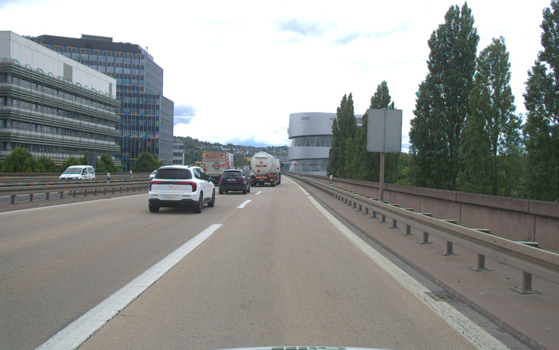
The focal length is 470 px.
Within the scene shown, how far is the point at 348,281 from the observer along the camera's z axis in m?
6.73

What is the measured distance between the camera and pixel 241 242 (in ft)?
33.7

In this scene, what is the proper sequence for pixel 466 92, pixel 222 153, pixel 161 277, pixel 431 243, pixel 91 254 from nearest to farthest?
pixel 161 277
pixel 91 254
pixel 431 243
pixel 466 92
pixel 222 153

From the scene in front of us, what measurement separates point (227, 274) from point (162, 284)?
1.09 meters

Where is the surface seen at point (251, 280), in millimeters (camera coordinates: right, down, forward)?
(-459, 1463, 6701)

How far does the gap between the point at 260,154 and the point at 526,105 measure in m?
26.0

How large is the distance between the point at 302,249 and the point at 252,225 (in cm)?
434

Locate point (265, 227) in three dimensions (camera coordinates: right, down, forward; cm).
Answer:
(-52, 146, 1317)

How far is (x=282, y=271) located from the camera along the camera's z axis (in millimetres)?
7301

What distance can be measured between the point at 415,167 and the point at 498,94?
39.8 ft

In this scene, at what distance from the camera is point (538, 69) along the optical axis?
25.8 m

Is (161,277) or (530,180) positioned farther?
(530,180)

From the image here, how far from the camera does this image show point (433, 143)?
43792 millimetres

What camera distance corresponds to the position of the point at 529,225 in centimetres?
791

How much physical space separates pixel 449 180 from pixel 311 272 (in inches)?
1534

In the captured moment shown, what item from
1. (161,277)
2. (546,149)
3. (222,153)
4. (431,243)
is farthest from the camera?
(222,153)

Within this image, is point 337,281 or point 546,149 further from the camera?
point 546,149

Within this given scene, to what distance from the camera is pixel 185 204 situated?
1539cm

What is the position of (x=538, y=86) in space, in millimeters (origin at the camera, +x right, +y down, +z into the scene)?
(13629, -4348, 25194)

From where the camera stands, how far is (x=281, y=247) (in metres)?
9.59

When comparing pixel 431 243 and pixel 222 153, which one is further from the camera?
pixel 222 153

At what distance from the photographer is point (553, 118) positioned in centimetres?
2577

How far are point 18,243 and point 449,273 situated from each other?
799 cm
